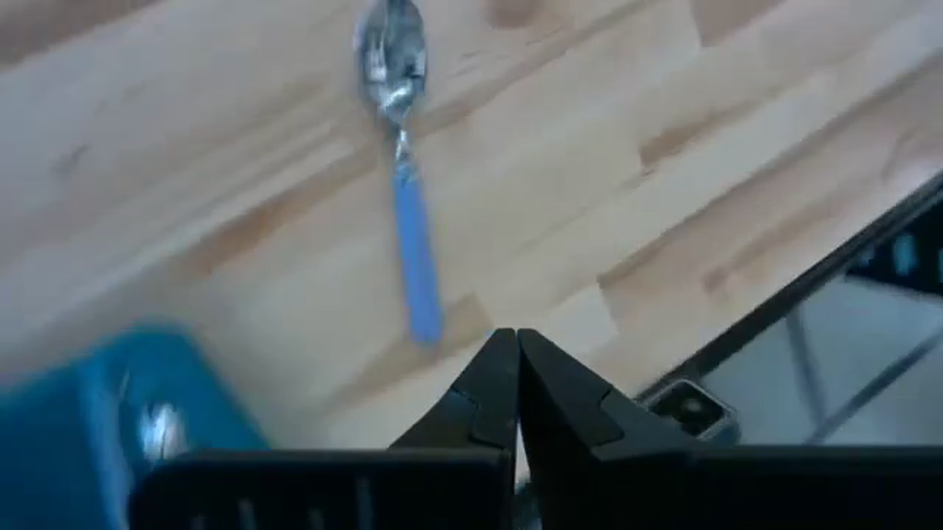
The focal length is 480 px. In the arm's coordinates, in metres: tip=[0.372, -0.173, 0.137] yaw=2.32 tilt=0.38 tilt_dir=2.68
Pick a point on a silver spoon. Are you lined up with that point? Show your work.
Silver spoon: at (391, 41)
Going straight down, the gripper lands at: (394, 249)
Error right in the image ≈ 0.001 m
Error up in the image ≈ 0.098 m
Image right, in the arm's axes = (cos(yaw), sin(yaw)) = (cos(2.32), sin(2.32)) = (-0.681, 0.732)
Image up, in the arm's axes = (-sin(yaw), cos(yaw)) = (-0.732, -0.681)
Move = error right · image right + error up · image up = 0.001 · (-0.681, 0.732) + 0.098 · (-0.732, -0.681) = (-0.072, -0.066) m
New position = tip + move = (0.372, -0.173) + (-0.072, -0.066) = (0.300, -0.239) m
Distance to move = √((-0.072)² + (-0.066)²) = 0.098 m
Lined up (within 0.02 m)? 0.098 ≥ 0.02, so no
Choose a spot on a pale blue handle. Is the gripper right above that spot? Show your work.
Pale blue handle: at (420, 278)
Going straight down, the gripper lands at: (394, 249)
Error right in the image ≈ 0.012 m
Error up in the image ≈ -0.017 m
Image right, in the arm's axes = (cos(yaw), sin(yaw)) = (cos(2.32), sin(2.32)) = (-0.681, 0.732)
Image up, in the arm's axes = (-sin(yaw), cos(yaw)) = (-0.732, -0.681)
Move = error right · image right + error up · image up = 0.012 · (-0.681, 0.732) + (-0.017) · (-0.732, -0.681) = (0.004, 0.020) m
New position = tip + move = (0.372, -0.173) + (0.004, 0.020) = (0.376, -0.153) m
Distance to move = √(0.004² + 0.020²) = 0.02040 m
Lined up (within 0.02 m)? 0.02040 ≥ 0.02, so no
